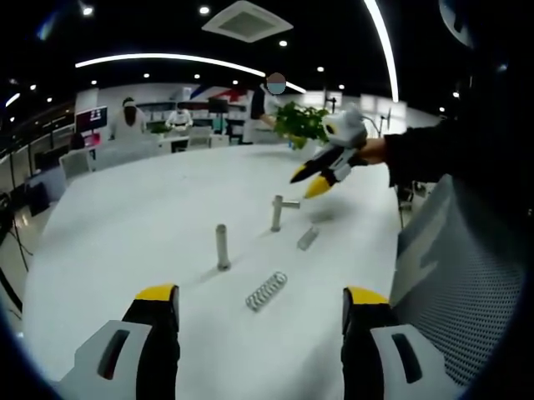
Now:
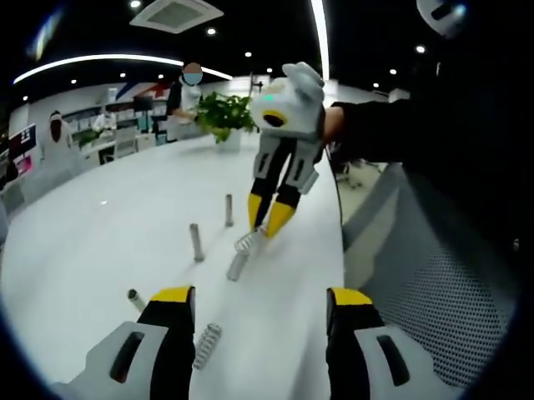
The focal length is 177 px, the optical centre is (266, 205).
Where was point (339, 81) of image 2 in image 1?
[407, 104]
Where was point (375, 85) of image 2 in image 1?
[441, 109]
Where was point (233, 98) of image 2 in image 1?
[310, 110]
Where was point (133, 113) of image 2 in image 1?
[207, 114]
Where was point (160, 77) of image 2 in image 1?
[235, 83]
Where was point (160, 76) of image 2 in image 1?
[235, 82]
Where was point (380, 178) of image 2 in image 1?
[434, 190]
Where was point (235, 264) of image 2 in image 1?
[305, 242]
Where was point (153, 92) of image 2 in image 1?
[228, 97]
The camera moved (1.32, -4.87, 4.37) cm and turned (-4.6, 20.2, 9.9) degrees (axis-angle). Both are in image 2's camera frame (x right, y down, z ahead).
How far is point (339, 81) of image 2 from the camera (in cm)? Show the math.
In image 1: (407, 104)
Lens distortion: too large to triangulate
Estimated depth ≈ 343.0 cm
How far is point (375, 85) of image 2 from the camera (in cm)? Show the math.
In image 1: (441, 109)
Lens distortion: too large to triangulate
Estimated depth ≈ 319.9 cm
